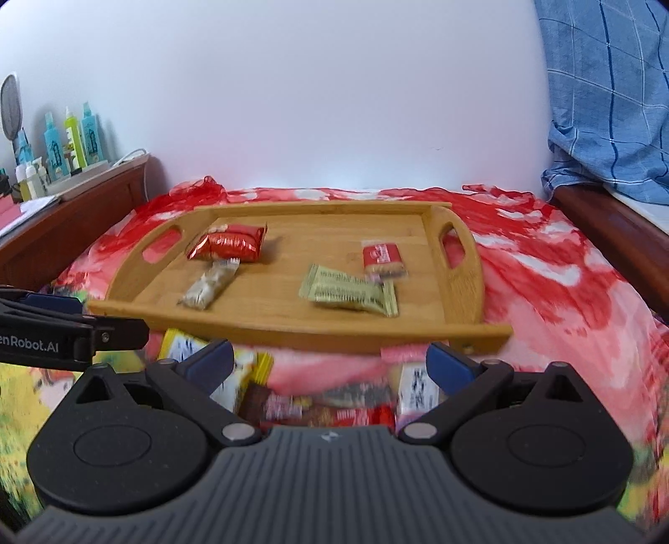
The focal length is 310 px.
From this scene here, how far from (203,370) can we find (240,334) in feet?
0.420

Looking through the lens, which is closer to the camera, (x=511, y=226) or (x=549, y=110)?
(x=511, y=226)

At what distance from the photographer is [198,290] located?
261 mm

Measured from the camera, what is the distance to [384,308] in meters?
0.239

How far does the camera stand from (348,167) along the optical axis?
0.644 m

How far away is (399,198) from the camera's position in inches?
20.66

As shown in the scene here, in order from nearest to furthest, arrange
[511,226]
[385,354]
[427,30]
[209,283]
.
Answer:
[385,354], [209,283], [511,226], [427,30]

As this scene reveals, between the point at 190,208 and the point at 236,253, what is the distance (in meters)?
0.358

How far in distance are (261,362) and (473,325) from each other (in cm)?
14.8

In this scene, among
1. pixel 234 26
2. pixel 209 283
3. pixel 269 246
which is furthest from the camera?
pixel 234 26

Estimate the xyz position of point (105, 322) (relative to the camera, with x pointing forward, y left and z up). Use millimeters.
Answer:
(133, 120, -30)

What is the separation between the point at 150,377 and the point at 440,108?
645 mm

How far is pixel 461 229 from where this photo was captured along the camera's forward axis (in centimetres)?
29.2

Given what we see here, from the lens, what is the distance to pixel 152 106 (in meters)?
0.629

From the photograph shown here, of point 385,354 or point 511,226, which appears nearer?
point 385,354

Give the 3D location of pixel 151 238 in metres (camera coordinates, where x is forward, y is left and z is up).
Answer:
(0.339, 0.220, 0.034)

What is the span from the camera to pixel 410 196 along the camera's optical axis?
21.08 inches

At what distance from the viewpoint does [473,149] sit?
0.571m

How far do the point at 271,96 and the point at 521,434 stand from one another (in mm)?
691

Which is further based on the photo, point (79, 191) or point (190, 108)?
point (190, 108)

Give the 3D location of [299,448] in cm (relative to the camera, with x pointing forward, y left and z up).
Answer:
(5.1, 0.6, -3.4)

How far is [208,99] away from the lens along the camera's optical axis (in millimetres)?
608

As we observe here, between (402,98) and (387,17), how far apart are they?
178 millimetres
